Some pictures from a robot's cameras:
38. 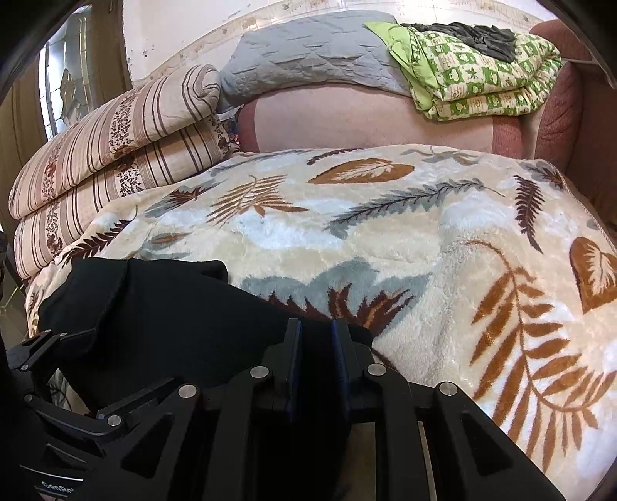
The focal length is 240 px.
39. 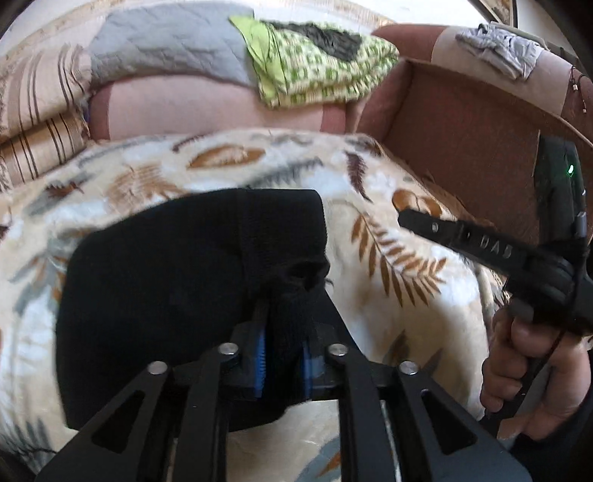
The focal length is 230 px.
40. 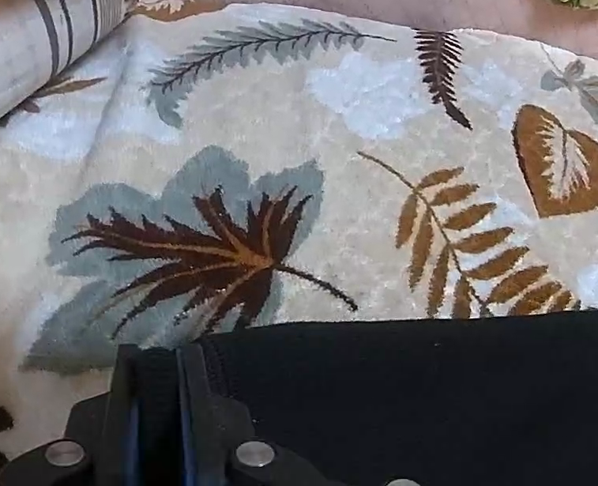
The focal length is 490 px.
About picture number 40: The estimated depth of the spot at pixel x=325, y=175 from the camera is 278 mm.
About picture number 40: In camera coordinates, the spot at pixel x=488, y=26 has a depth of 508 mm.
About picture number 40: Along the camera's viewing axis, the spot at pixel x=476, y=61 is 443 mm out.
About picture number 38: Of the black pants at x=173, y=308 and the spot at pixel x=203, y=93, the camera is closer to the black pants at x=173, y=308.
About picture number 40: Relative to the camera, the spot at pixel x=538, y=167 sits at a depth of 352 mm.
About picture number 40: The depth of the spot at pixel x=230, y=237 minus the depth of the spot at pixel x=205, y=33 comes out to -122 mm.
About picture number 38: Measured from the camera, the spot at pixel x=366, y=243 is 208 mm away.
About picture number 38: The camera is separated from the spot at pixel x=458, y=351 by 103 mm.
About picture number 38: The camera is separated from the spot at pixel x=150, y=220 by 324 mm.
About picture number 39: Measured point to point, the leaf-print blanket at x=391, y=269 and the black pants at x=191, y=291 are 208 mm apart.
